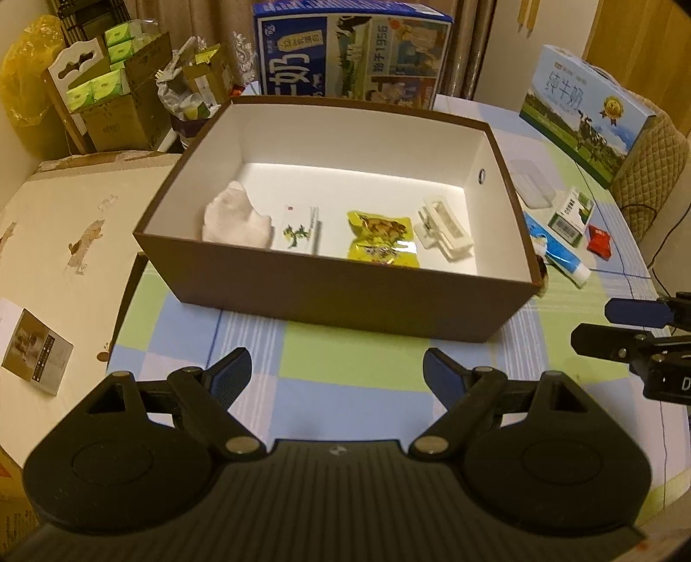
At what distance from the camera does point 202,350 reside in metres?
0.297

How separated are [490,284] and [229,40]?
1688 mm

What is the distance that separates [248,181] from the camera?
43.4cm

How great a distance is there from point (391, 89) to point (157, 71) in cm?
101.5

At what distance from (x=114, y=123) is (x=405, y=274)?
3.848 ft

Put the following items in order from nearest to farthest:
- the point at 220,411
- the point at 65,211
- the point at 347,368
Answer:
the point at 220,411 → the point at 347,368 → the point at 65,211

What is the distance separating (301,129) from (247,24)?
1.331m

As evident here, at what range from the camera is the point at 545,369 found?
292 mm

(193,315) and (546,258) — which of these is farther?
(546,258)

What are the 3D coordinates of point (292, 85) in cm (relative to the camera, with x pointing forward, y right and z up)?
(39.3, -6.3, 26.4)

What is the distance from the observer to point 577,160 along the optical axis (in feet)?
1.710

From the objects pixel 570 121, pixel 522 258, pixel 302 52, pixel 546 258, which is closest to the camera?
pixel 522 258

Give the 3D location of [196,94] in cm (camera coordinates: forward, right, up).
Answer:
(91.6, -49.2, 62.6)

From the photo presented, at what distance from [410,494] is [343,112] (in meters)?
0.403

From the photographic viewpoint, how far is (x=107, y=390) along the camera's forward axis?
0.072m

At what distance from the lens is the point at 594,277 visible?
36.5cm

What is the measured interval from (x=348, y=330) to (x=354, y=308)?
0.047 meters

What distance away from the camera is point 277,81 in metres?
0.382

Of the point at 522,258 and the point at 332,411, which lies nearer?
the point at 522,258

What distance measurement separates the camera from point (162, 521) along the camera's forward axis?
35 mm

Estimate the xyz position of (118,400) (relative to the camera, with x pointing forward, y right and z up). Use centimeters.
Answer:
(7.5, -6.6, -3.8)

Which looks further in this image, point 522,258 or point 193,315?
point 193,315

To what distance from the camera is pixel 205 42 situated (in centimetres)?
122.1
